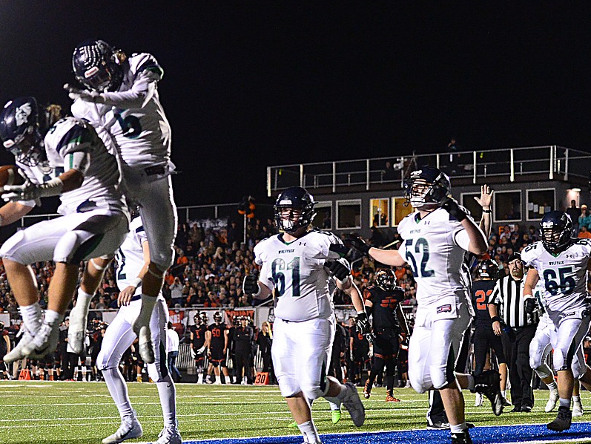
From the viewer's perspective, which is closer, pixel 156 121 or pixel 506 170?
pixel 156 121

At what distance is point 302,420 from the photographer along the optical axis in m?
8.10

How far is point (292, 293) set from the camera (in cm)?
845

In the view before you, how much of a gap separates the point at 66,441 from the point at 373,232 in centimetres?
1950

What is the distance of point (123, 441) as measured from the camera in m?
9.18

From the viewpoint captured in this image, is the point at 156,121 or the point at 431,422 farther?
the point at 431,422

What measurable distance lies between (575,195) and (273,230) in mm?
8658

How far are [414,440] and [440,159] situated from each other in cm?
2411

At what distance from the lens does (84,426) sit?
10893 mm

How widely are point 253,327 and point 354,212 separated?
12378 mm

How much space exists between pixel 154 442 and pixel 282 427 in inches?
84.5

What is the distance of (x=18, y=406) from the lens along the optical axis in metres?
14.5

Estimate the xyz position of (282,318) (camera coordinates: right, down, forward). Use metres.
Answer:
(-0.10, 0.73, 8.48)

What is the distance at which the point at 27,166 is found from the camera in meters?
5.68

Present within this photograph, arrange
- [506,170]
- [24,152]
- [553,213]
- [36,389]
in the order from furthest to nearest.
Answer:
[506,170]
[36,389]
[553,213]
[24,152]

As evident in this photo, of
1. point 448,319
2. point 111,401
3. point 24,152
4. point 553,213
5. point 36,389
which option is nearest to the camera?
point 24,152

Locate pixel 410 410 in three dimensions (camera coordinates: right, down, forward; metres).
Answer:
(1.40, 2.28, 13.47)

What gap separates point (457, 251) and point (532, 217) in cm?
2446

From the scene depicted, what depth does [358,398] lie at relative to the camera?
10.1m

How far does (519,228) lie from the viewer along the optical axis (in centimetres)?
2772

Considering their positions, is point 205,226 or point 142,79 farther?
point 205,226

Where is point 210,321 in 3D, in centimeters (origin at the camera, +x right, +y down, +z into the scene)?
(-198, 232, 2596)

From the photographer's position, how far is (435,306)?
7.89 m
